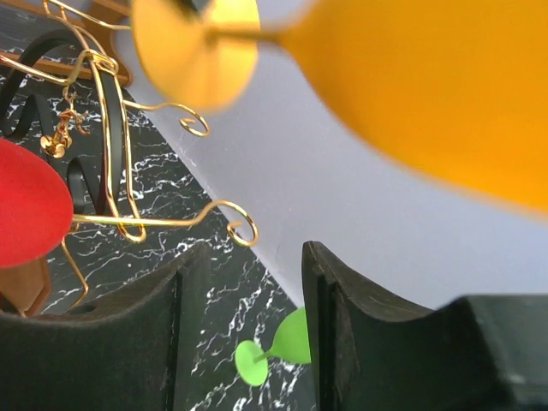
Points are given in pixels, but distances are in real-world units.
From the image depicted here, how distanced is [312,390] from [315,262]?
628 mm

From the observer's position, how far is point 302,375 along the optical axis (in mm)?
648

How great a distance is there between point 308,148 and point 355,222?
181mm

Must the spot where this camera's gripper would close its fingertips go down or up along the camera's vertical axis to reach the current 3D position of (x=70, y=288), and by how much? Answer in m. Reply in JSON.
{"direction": "down", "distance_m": 0.085}

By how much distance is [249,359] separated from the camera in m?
0.57

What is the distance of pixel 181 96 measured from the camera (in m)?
0.15

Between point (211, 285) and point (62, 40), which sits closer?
point (62, 40)

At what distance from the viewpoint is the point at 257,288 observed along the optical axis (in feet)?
2.30

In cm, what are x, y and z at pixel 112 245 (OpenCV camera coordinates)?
(-24.4, 5.5, 50.5)

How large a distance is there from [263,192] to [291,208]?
0.238ft

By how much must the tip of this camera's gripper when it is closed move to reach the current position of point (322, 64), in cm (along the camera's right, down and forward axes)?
(2.5, -6.7, -3.2)

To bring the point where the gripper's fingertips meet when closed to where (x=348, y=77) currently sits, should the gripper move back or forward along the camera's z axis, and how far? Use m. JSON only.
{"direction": "back", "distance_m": 0.036}

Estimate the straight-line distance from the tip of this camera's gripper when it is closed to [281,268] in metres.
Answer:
0.64

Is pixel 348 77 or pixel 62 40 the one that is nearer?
pixel 348 77

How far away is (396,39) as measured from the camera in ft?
0.33

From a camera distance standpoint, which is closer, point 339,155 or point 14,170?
point 14,170

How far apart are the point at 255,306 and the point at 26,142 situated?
1.552 ft

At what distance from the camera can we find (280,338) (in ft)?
1.68

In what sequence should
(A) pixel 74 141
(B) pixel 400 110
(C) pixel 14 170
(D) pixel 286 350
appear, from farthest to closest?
1. (A) pixel 74 141
2. (D) pixel 286 350
3. (C) pixel 14 170
4. (B) pixel 400 110

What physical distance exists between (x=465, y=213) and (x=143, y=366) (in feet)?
2.23

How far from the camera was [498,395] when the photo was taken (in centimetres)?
3.1

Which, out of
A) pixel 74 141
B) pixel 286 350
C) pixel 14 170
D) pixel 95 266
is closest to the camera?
pixel 14 170

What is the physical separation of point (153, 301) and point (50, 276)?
0.42m

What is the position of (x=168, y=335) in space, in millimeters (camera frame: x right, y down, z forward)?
(-26, 31, 83)

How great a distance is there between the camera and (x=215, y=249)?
0.68 meters

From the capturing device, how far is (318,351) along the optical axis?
0.354ft

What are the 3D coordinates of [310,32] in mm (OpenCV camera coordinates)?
(12, -61, 116)
